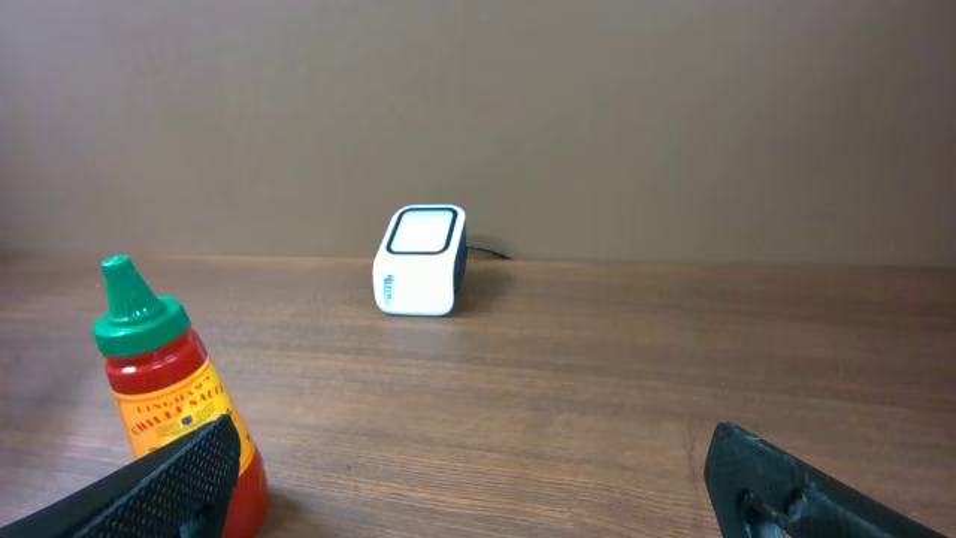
Prompt: Tell the distance of the fingers tips to the bottle. Give it in cm. Round it.
Response: Approx. 21 centimetres

